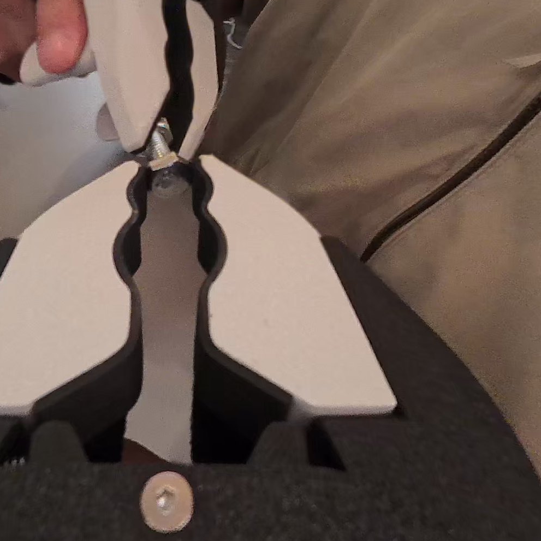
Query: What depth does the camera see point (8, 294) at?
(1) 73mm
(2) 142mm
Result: 1
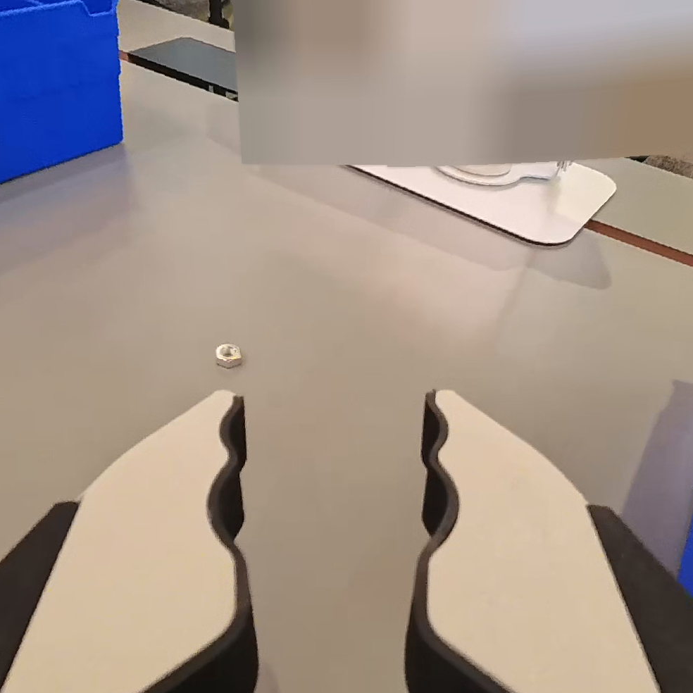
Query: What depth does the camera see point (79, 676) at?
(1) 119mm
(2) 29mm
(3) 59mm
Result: 3
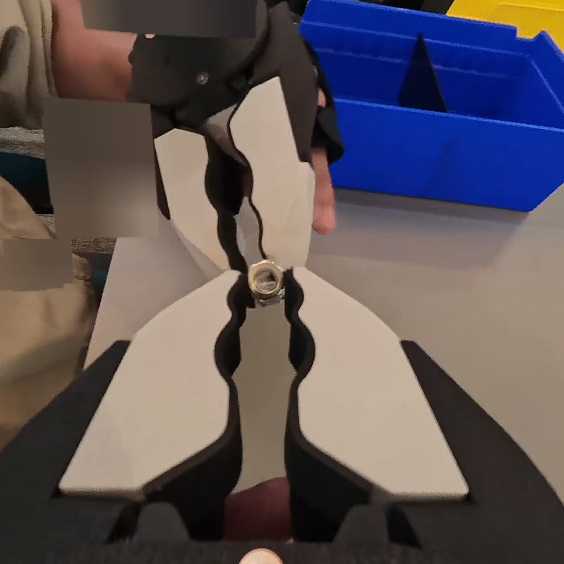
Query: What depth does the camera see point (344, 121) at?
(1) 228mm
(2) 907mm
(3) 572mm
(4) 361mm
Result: 4
